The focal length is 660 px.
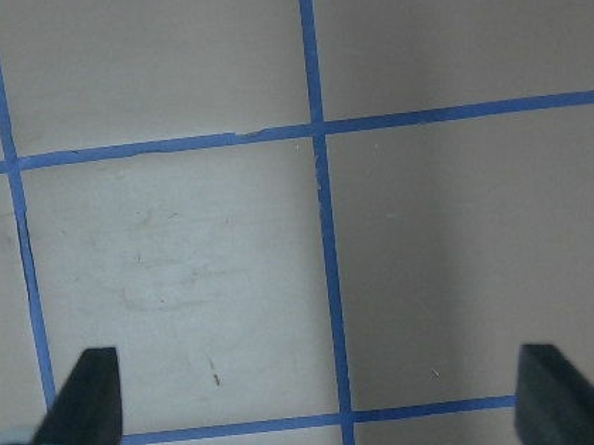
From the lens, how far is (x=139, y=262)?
1.692ft

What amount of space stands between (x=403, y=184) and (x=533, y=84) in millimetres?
127

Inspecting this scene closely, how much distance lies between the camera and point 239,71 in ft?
1.648

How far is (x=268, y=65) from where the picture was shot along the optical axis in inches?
19.79

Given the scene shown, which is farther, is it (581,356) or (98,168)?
(581,356)

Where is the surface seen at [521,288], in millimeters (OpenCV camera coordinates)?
(177, 52, 531)

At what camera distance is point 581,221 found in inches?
20.81

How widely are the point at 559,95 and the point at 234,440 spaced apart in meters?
0.375

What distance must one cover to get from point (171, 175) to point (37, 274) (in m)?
0.134

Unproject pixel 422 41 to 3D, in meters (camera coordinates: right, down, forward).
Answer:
(0.096, -0.139, 0.507)

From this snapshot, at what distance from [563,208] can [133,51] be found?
35.7 centimetres

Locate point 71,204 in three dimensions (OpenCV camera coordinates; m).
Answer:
(-0.178, -0.014, 0.508)

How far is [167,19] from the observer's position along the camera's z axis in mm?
495

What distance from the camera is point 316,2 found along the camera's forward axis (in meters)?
0.499

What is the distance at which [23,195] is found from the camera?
506mm

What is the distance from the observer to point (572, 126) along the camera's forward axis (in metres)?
0.521

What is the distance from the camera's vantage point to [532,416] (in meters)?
0.135

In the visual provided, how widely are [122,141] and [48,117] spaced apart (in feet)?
0.197

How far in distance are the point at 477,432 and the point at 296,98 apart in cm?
30.5

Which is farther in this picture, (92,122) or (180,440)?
(180,440)
